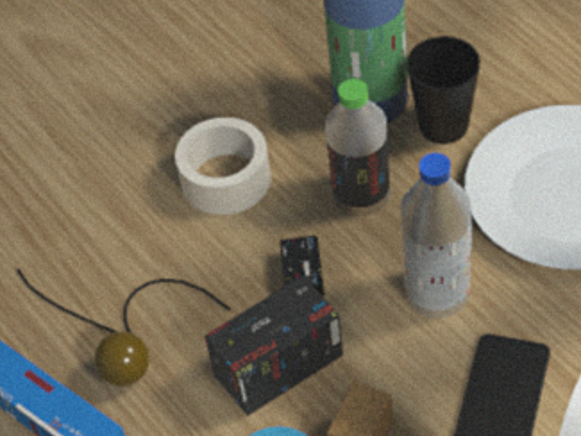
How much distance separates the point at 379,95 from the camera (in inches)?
68.58

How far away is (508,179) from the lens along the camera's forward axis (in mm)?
1706

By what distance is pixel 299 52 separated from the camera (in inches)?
73.43

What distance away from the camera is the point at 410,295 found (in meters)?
1.600

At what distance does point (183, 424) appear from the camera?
155.1 cm

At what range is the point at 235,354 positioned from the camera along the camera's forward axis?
1.507 meters

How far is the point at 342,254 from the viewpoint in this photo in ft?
5.473
